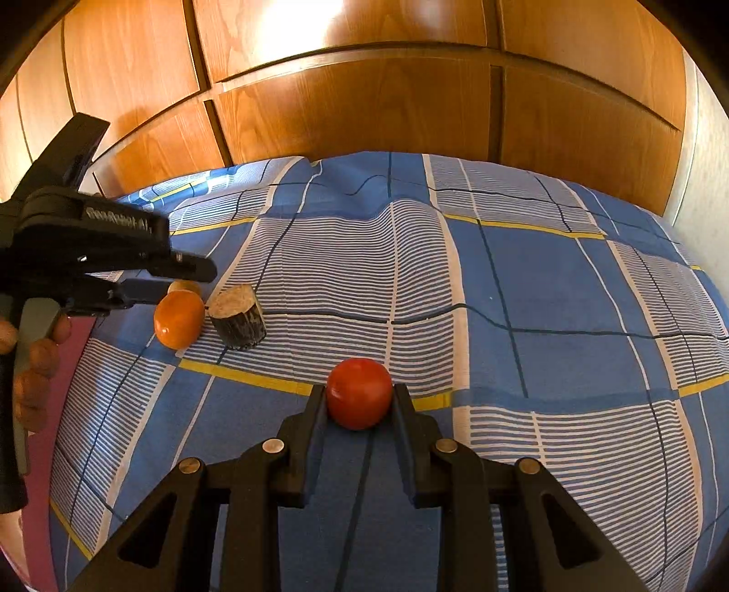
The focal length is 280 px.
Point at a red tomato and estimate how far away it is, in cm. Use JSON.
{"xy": [358, 385], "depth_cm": 10.6}
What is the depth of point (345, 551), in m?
0.079
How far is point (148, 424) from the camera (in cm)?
12.0
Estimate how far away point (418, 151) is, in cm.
31.5
